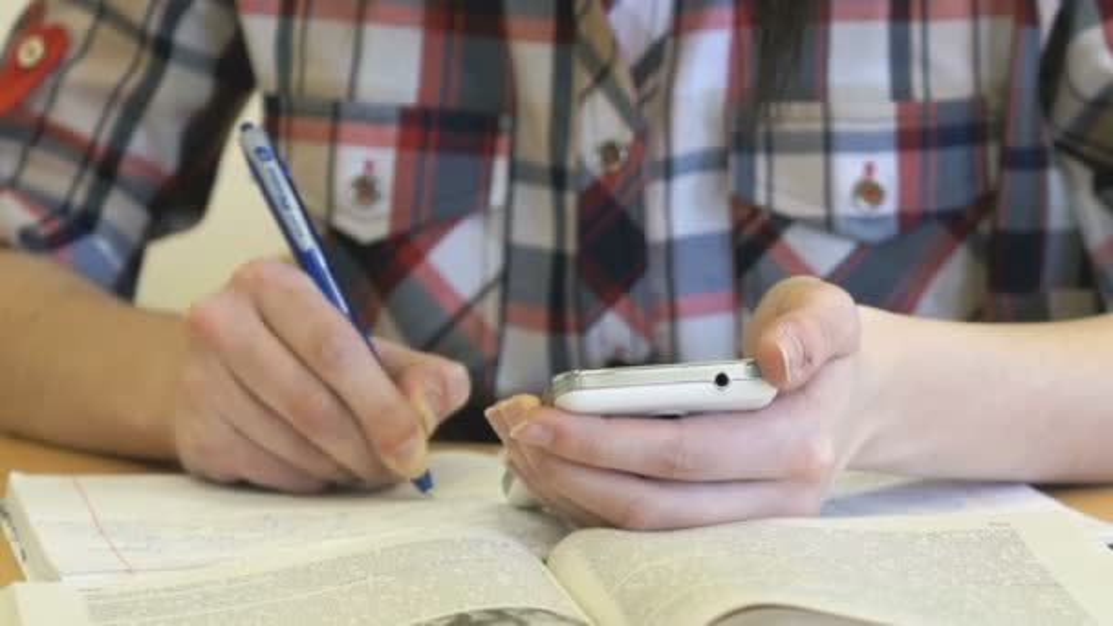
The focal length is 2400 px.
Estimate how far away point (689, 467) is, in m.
0.740
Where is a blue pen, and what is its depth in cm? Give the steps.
Position in the image: (299, 229)
Endpoints: (244, 123), (431, 489)
Size in the image = √((431 - 244)² + (489 - 123)²) = 411 px
Physical size ≈ 14.0 cm
Distance = focal length × physical size / size in the image = 2400 × 14.0 / 411 = 81.8 cm
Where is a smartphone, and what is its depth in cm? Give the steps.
Position in the image: (663, 388)
Endpoints: (546, 396), (773, 387)
Size in the image = √((773 - 546)² + (396 - 387)²) = 227 px
Physical size ≈ 6.9 cm
Distance = focal length × physical size / size in the image = 2400 × 6.9 / 227 = 73.0 cm
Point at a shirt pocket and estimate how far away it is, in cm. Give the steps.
Position in the image: (866, 163)
Endpoints: (731, 171), (996, 158)
Size in the image = √((996 - 731)² + (171 - 158)²) = 265 px
Physical size ≈ 10.8 cm
Distance = focal length × physical size / size in the image = 2400 × 10.8 / 265 = 97.8 cm
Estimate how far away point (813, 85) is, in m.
0.976
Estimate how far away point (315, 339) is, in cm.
81.9
